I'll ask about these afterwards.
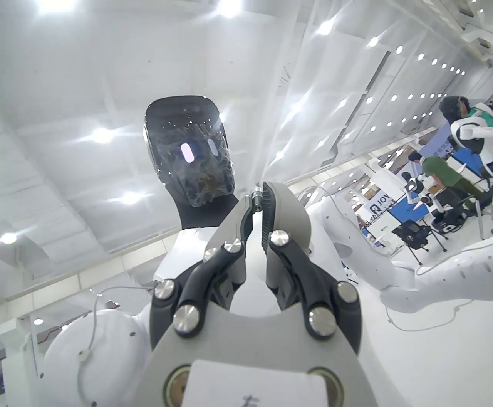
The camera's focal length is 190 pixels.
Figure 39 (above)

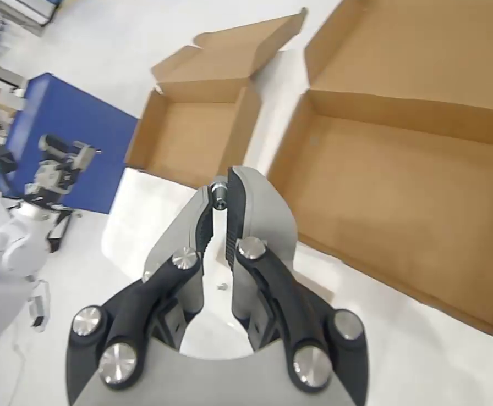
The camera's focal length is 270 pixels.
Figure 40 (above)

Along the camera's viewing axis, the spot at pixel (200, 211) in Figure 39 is 0.4 meters out.
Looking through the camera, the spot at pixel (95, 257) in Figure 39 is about 4.4 meters away.
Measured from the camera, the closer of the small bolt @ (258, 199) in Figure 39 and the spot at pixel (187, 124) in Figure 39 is the small bolt @ (258, 199) in Figure 39.
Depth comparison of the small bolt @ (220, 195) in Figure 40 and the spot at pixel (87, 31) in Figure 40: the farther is the spot at pixel (87, 31) in Figure 40.
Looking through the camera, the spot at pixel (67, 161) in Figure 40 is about 0.5 meters away.
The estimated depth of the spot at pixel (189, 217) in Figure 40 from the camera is 0.1 meters.
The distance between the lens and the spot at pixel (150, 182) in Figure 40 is 0.7 meters.
